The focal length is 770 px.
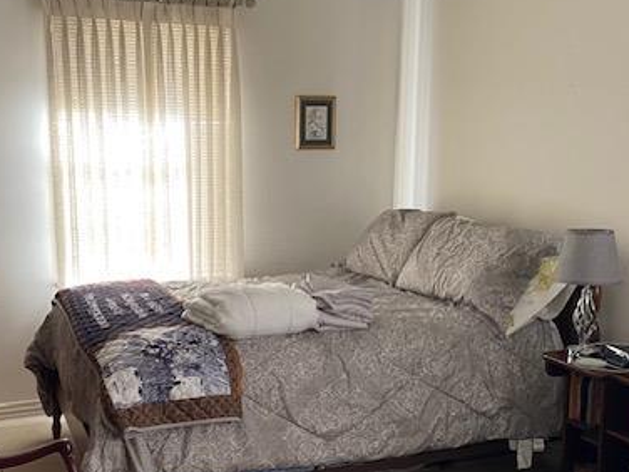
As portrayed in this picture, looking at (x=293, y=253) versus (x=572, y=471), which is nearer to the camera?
(x=572, y=471)

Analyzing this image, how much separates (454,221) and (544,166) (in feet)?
1.66

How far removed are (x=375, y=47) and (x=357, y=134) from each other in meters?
0.54

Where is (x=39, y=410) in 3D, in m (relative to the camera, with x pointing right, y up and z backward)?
(-1.53, -0.97, -4.18)

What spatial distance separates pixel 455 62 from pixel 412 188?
837mm

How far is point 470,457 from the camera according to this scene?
127 inches

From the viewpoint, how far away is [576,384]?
295 centimetres

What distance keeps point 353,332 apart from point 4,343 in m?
2.14

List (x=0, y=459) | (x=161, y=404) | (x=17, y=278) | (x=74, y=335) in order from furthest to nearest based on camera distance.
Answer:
(x=17, y=278), (x=74, y=335), (x=161, y=404), (x=0, y=459)

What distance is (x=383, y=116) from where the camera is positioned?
496cm

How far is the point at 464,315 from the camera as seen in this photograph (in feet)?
10.9

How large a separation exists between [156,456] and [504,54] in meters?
2.74

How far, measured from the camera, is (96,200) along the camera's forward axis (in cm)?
416

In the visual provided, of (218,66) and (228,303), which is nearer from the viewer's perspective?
(228,303)

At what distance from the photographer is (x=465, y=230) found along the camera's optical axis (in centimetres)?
377

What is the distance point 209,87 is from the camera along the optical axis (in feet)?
14.4

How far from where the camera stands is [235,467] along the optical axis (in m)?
2.72

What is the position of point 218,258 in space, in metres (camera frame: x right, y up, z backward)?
(-0.57, -0.13, -4.51)

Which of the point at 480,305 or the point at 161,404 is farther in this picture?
the point at 480,305

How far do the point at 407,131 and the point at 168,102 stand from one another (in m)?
1.55

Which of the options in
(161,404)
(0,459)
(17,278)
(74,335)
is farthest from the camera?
(17,278)

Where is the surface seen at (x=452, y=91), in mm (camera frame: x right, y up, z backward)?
(794, 834, -4548)

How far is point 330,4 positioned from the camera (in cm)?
473
